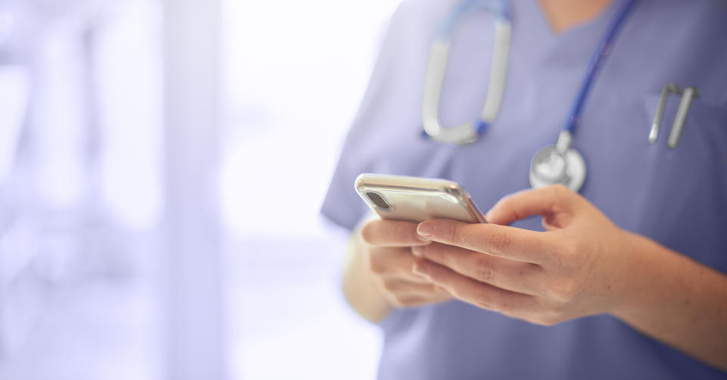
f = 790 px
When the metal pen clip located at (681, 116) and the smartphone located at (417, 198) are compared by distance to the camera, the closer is the smartphone.
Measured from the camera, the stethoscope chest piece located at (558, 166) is 663 mm away.
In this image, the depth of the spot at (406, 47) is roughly 824 mm.
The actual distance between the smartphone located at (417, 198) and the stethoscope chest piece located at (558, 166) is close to 179 mm.
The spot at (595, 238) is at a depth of 564 mm.
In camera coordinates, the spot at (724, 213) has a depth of 631 mm.
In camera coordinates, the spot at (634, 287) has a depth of 589 mm.
